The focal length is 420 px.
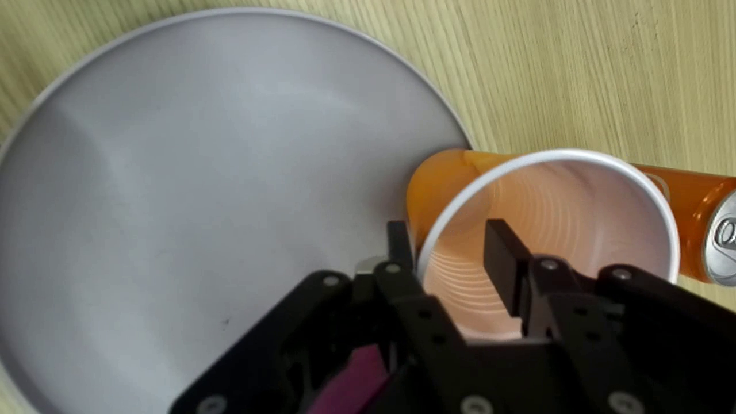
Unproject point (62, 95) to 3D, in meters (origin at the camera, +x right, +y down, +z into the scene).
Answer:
(-0.138, -0.050, 0.188)

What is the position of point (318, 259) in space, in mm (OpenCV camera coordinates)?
(-31, 31, 248)

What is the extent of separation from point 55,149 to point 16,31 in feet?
0.17

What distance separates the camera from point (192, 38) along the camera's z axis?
200 millimetres

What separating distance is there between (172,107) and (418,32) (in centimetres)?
13.7

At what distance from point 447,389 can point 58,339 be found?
22.0 cm

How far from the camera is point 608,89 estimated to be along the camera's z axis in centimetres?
28.9

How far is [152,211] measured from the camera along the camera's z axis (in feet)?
0.70

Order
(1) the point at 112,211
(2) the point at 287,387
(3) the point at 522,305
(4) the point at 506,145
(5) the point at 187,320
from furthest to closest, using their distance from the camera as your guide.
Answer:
1. (4) the point at 506,145
2. (5) the point at 187,320
3. (1) the point at 112,211
4. (3) the point at 522,305
5. (2) the point at 287,387

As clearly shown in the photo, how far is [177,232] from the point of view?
219mm

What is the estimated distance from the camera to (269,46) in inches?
8.33

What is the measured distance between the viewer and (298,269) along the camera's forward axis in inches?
9.66

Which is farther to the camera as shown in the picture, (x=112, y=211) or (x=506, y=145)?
(x=506, y=145)

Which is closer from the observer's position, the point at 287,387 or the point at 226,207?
the point at 287,387

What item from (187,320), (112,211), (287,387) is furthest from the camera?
(187,320)

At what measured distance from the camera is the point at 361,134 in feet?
0.78

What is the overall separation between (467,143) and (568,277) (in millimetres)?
150

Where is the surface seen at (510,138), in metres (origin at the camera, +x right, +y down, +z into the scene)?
(0.091, -0.044, 0.274)

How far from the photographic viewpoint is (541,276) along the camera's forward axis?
12.4 cm

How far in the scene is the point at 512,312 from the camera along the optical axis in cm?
14.6

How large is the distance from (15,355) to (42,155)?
98 millimetres

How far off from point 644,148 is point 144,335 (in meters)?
0.35

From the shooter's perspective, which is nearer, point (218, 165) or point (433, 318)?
point (433, 318)
